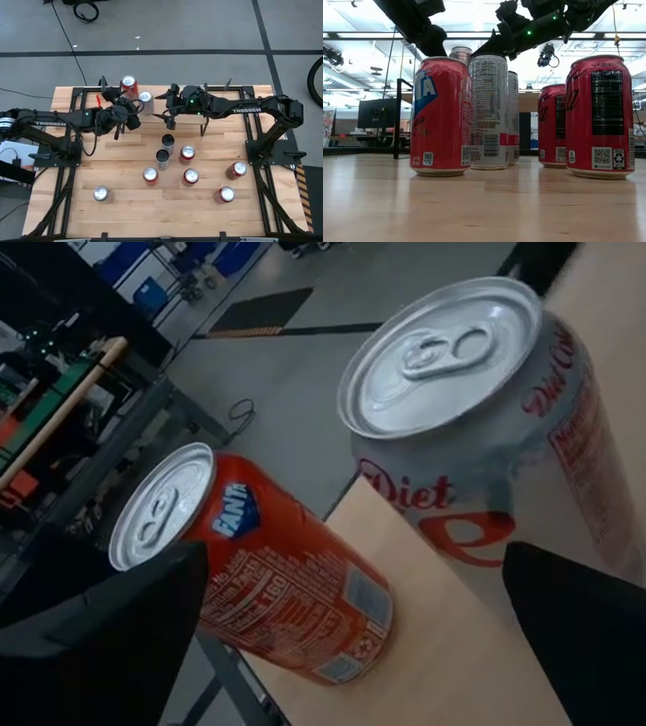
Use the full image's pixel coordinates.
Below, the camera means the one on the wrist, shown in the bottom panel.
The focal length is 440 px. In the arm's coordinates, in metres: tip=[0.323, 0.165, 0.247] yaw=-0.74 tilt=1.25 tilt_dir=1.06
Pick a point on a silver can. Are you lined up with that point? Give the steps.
Silver can: pixel (494, 444)
Going straight down, the gripper lands at: (495, 699)
Gap right in the picture ~ 0.040 m
Gap up in the picture ~ 0.010 m
Picture right, in the arm's axes = (cos(yaw), sin(yaw)) = (cos(-0.74), sin(-0.74)) = (0.738, -0.674)
Picture up, in the arm's axes = (-sin(yaw), cos(yaw)) = (0.674, 0.738)
Move = gap right * picture right + gap up * picture up = 0.040 * (0.738, -0.674) + 0.010 * (0.674, 0.738) = (0.036, -0.020) m
Goal = tip + move = (0.323, 0.165) + (0.036, -0.020) = (0.359, 0.145) m
Distance to move = sqrt(0.036**2 + (-0.020)**2) = 0.041 m
Lined up (within 0.02 m)? 0.041 >= 0.02, so no
